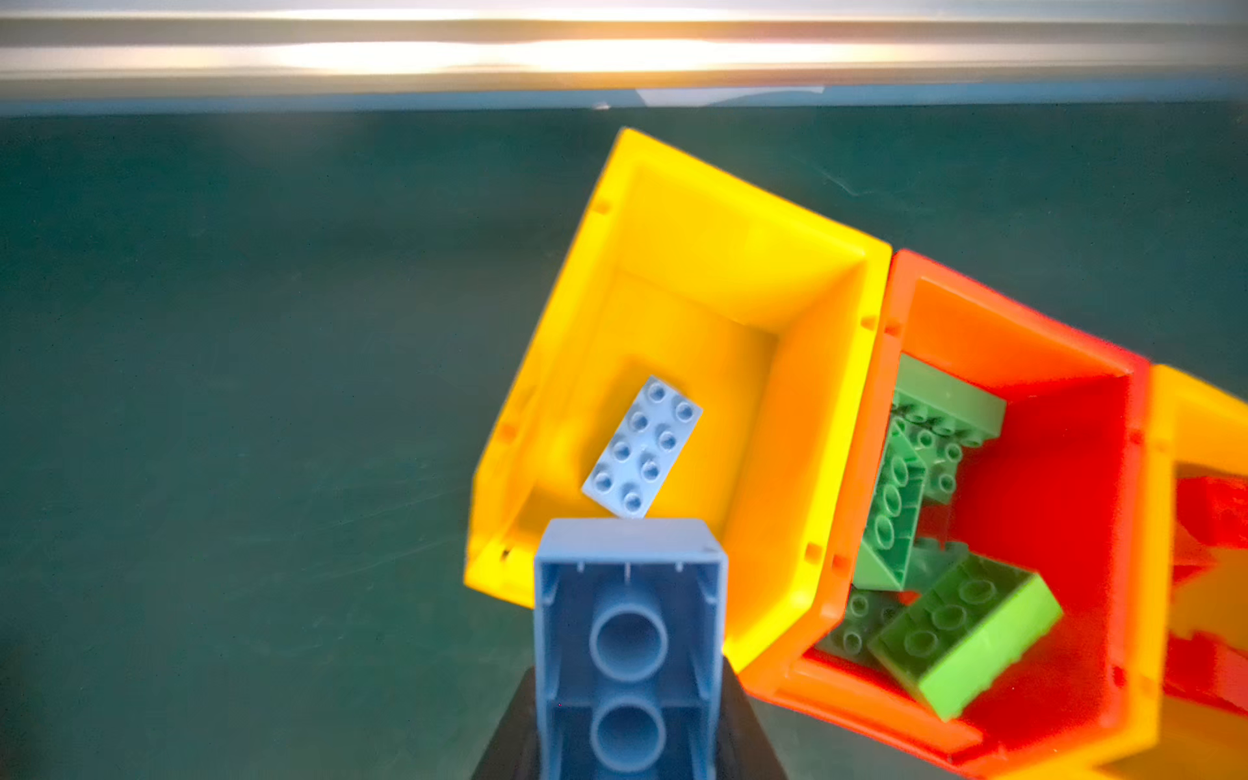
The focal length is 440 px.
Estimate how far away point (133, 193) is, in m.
0.226
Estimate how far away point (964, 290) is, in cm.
18.4
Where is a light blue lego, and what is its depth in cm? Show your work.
Position in the image: (652, 434)
Edges: (614, 433), (671, 467)
Size in the image = sqrt((671 - 614)^2 + (467 - 433)^2) = 66 px
Real size ≈ 3.0 cm
Distance from the camera = focal length * real size / size in the image = 440 * 3.0 / 66 = 20.0 cm
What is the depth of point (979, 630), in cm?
17.1
